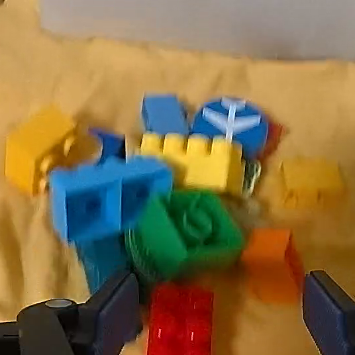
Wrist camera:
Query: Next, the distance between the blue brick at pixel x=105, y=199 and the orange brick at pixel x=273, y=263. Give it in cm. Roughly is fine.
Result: 7
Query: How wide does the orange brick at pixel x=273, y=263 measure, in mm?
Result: 26
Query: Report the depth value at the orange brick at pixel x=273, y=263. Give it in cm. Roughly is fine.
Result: 20
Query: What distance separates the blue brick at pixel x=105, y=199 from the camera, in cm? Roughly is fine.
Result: 19
